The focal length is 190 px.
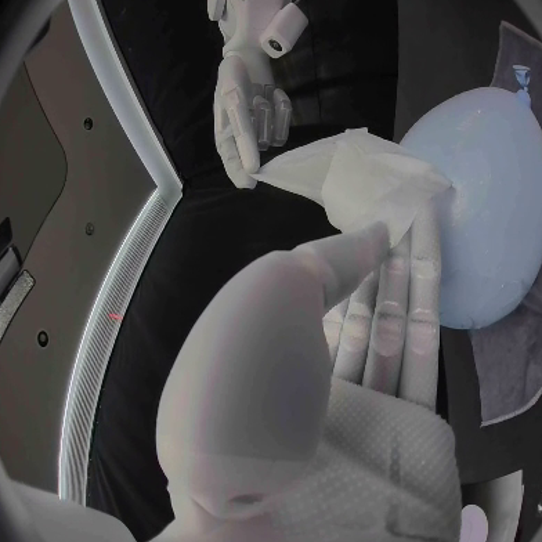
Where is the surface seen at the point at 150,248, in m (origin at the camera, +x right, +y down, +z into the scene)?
(-0.936, -0.150, 1.292)

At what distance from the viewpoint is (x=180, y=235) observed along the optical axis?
4.179ft

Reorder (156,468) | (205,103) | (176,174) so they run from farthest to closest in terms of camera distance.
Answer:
(176,174) → (205,103) → (156,468)

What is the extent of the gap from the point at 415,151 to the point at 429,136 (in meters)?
0.017

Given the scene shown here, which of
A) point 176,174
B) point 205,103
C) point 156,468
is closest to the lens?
point 156,468

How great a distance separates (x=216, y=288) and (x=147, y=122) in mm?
1159

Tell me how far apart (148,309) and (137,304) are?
0.146 m

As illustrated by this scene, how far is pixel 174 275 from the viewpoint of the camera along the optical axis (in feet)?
3.652

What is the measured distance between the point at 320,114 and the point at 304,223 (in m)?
0.573

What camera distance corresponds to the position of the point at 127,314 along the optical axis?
111.1cm

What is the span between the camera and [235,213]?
1179 mm

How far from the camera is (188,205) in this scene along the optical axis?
4.679ft

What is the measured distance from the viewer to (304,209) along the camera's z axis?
1013mm

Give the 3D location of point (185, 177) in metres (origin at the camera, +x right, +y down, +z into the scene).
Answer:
(-0.745, -0.649, 1.483)

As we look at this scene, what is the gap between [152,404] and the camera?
78.0cm

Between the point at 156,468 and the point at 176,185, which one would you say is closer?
the point at 156,468

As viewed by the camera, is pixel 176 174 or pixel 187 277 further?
pixel 176 174

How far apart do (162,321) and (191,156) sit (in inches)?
39.49

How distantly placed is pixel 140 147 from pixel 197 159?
449mm

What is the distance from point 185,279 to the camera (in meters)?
1.065

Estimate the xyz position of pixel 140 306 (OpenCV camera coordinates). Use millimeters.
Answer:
(-893, 177, 1103)

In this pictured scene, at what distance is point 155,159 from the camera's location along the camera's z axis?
1.230 meters

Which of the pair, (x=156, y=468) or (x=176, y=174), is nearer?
(x=156, y=468)
